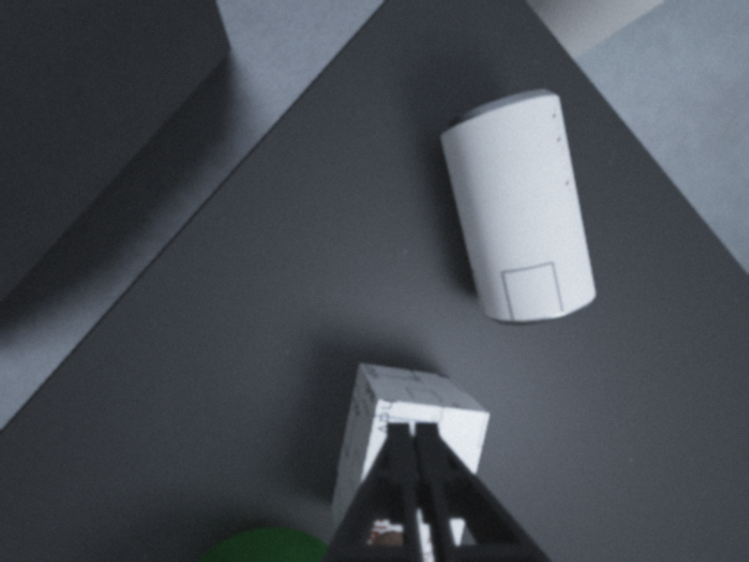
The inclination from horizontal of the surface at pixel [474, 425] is 0°.
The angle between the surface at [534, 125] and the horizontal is 0°.
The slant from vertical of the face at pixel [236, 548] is 10°.
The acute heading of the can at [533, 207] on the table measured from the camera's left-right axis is 74°.
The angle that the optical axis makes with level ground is 77°.
